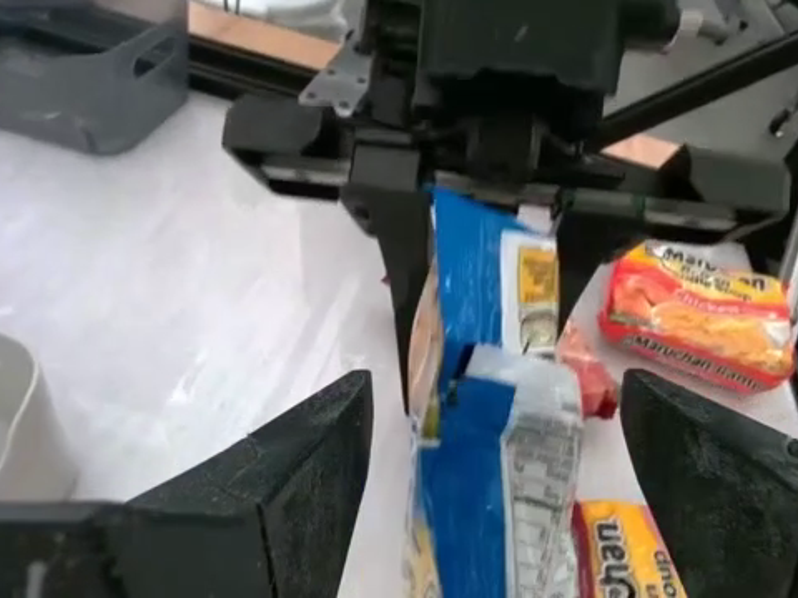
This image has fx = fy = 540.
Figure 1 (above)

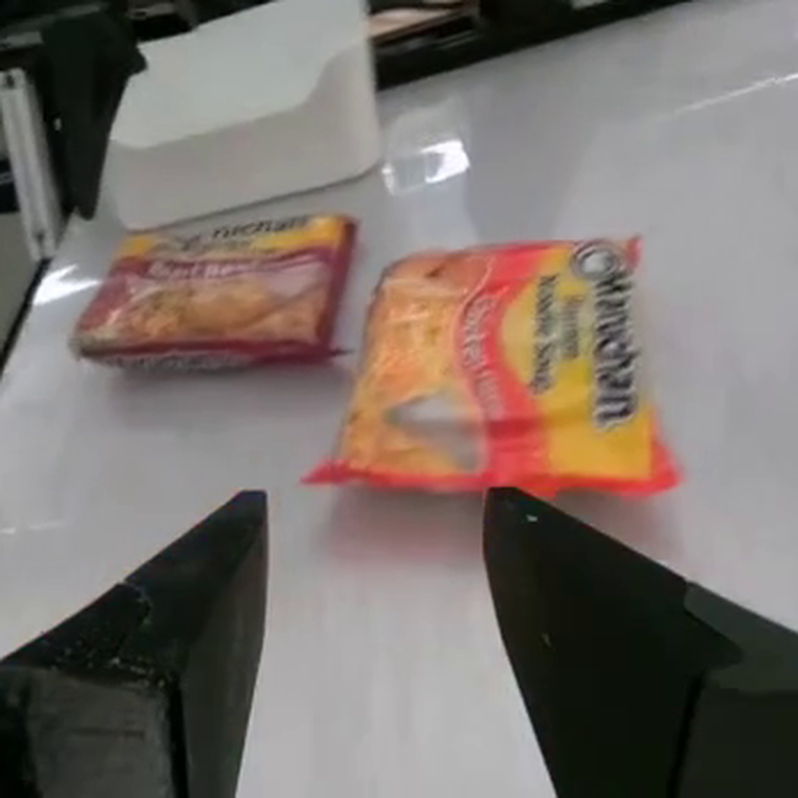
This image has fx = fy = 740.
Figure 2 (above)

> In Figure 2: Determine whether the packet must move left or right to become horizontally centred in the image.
right
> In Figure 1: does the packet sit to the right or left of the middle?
right
